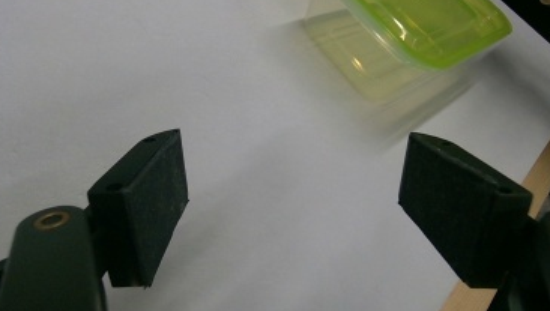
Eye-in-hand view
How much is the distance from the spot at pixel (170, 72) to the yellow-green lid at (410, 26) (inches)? About 5.8 in
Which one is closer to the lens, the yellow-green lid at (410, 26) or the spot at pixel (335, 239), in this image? The spot at pixel (335, 239)
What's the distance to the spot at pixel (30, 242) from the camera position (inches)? About 2.4 in
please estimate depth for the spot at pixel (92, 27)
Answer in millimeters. About 170 mm
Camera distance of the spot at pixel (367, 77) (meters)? About 0.243 m
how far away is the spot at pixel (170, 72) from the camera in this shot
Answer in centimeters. About 17.4 cm
